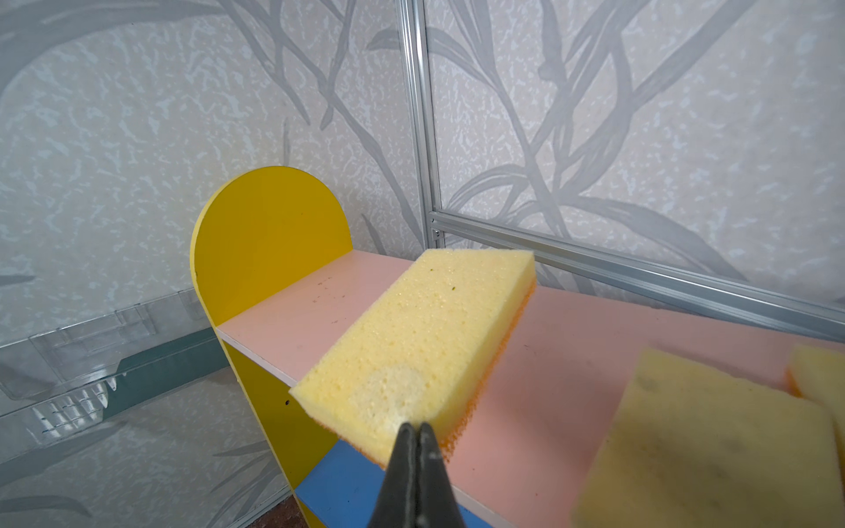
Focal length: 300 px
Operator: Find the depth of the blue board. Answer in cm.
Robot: I'd estimate 41.5 cm.
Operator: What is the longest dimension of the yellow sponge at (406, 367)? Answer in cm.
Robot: Roughly 12.0 cm at its longest.
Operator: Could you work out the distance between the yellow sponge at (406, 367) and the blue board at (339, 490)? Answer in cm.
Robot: The distance is about 40.9 cm.
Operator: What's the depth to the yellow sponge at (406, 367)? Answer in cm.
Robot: It's about 11.3 cm away.
